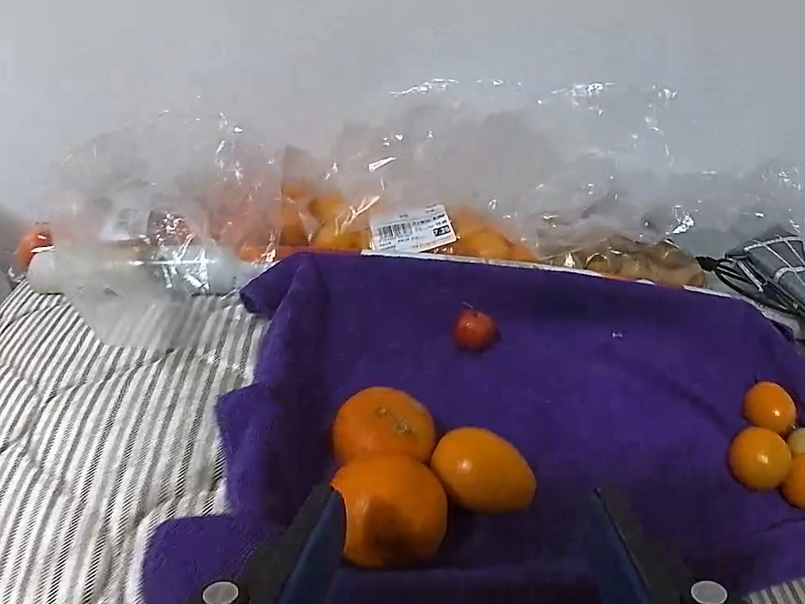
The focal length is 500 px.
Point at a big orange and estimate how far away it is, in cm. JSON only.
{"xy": [380, 419], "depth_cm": 18.5}
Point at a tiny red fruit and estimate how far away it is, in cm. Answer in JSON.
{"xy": [474, 328], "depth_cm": 27.5}
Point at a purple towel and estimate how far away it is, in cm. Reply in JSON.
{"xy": [614, 382], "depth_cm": 28.1}
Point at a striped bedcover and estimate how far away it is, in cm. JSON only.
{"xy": [52, 451], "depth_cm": 17.1}
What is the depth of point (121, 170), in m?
0.259
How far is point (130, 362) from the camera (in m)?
0.229
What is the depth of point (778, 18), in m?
0.347
